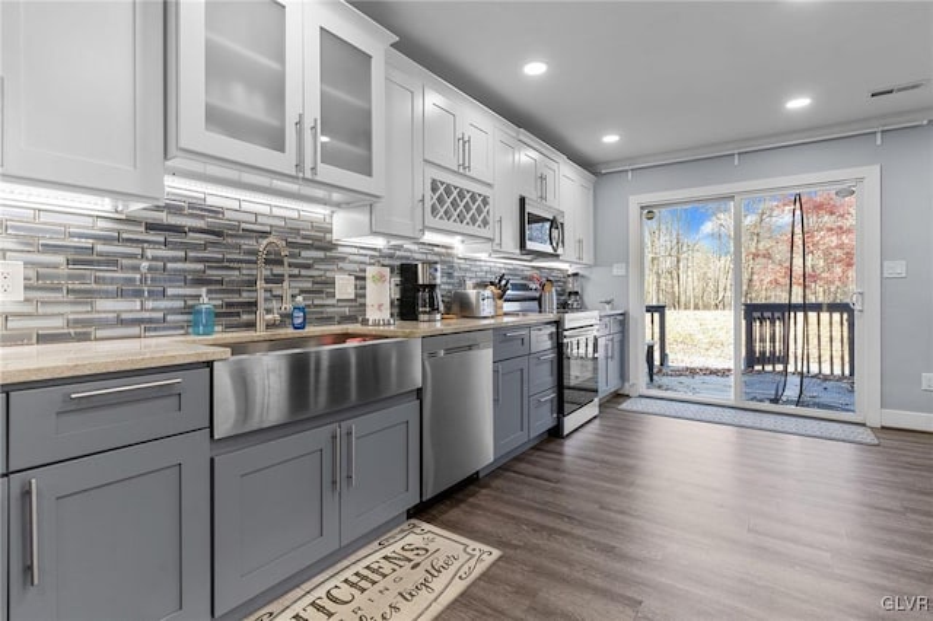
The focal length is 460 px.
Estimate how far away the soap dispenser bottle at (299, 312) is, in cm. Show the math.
Endpoints: (298, 295), (298, 330)
Actual size ≈ 17.5 cm
Size in pixels = 330 - 295 = 35 px
Depth = focal length × actual size / size in pixels = 460 × 17.5 / 35 = 230.0 cm
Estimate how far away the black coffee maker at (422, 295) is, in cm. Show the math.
Endpoints: (419, 262), (418, 319)
Actual size ≈ 36.3 cm
Size in pixels = √((419 - 418)² + (319 - 262)²) = 57 px
Depth = focal length × actual size / size in pixels = 460 × 36.3 / 57 = 292.9 cm
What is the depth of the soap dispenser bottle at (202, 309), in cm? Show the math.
Endpoints: (202, 288), (202, 336)
Actual size ≈ 20.0 cm
Size in pixels = 336 - 288 = 48 px
Depth = focal length × actual size / size in pixels = 460 × 20.0 / 48 = 191.7 cm
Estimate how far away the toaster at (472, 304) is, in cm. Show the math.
Endpoints: (450, 304), (495, 302)
Actual size ≈ 32.3 cm
Size in pixels = √((495 - 450)² + (304 - 302)²) = 45 px
Depth = focal length × actual size / size in pixels = 460 × 32.3 / 45 = 330.2 cm
